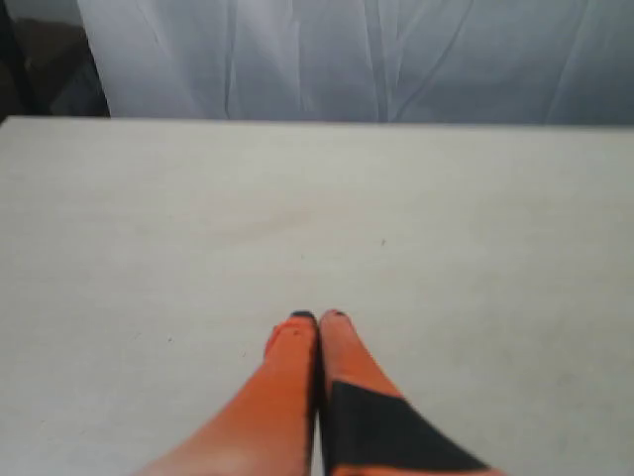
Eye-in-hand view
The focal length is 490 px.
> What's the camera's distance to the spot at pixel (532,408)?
36.9 centimetres.
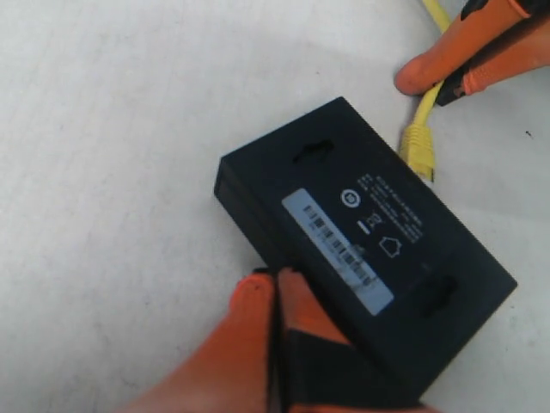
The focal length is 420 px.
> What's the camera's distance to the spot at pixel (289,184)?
11.6 centimetres.
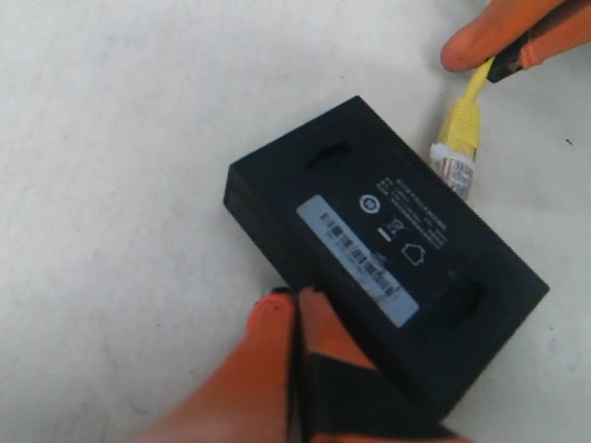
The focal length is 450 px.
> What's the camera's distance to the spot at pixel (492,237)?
12.5 centimetres.
